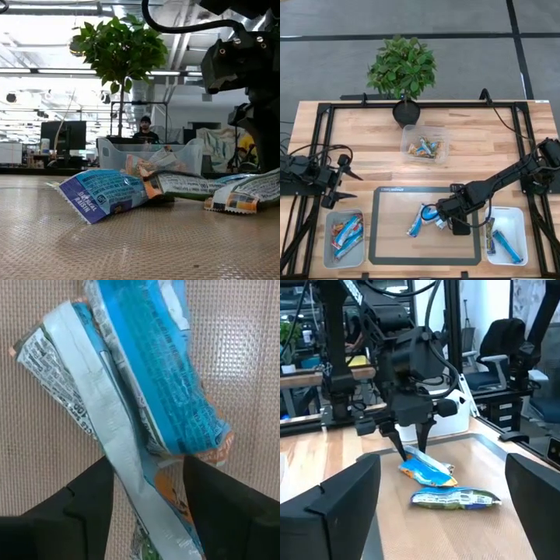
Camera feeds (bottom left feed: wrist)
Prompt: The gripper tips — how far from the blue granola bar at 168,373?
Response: 0.039 m

